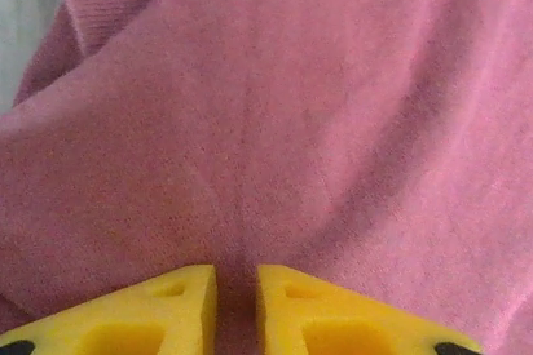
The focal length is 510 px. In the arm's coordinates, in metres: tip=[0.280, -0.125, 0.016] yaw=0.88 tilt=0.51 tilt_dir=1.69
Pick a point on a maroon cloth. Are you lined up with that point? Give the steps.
Maroon cloth: pixel (337, 56)
Where the gripper would land: (233, 293)
Gap right in the image ≈ 0.020 m
Gap up in the image ≈ 0.043 m
Image right, in the arm's axes = (cos(yaw), sin(yaw)) = (cos(0.88), sin(0.88)) = (0.637, 0.771)
Image up, in the arm's axes = (-sin(yaw), cos(yaw)) = (-0.771, 0.637)
Move = gap right × image right + gap up × image up = 0.020 × (0.637, 0.771) + 0.043 × (-0.771, 0.637) = (-0.020, 0.043) m
Target = tip + move = (0.280, -0.125) + (-0.020, 0.043) = (0.260, -0.082) m
Length of the move = √((-0.020)² + 0.043²) = 0.047 m
Lined up (within 0.02 m)? 0.047 ≥ 0.02, so no
